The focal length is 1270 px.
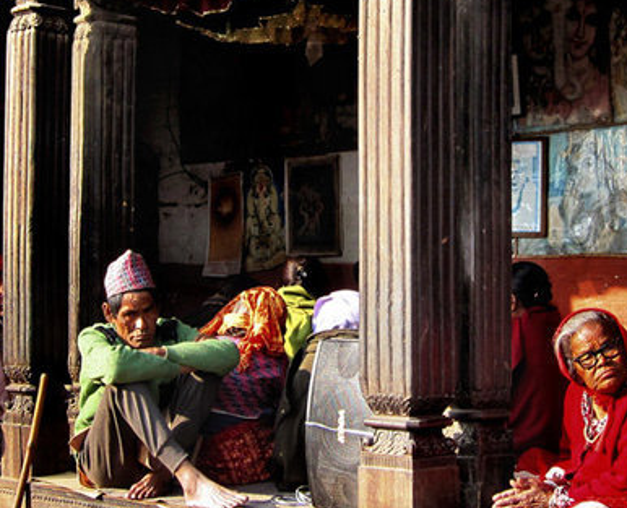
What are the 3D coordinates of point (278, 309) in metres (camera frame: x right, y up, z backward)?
(-0.20, -0.33, -7.54)

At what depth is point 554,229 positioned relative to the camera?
8.32 metres

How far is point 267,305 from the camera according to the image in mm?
7508

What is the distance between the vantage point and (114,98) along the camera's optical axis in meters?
7.85

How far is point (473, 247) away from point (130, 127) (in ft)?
9.57

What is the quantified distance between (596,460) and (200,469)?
2505 mm

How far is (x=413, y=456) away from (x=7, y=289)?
3.48 meters

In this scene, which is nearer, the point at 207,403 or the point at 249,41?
the point at 207,403

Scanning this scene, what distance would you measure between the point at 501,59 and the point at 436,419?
171cm

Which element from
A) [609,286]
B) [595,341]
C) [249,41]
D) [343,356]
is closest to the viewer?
[595,341]

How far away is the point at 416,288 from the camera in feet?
18.5

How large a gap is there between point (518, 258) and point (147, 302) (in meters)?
2.74

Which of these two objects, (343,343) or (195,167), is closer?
(343,343)

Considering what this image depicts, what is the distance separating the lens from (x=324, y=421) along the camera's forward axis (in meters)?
6.27

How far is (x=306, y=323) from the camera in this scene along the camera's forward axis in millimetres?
7637

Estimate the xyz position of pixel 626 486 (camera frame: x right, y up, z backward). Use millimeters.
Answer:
(1275, -948, -5137)

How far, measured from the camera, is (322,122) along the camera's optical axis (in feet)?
32.7

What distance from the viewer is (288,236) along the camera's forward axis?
10.1 meters

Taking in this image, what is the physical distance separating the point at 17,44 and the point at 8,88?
279 mm

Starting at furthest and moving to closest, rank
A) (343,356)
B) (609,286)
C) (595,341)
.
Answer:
(609,286) → (343,356) → (595,341)

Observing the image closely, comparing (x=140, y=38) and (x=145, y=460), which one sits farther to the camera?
(x=140, y=38)

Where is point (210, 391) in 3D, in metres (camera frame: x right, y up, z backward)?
(-0.56, -0.75, -6.92)

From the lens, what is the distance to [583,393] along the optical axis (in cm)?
564
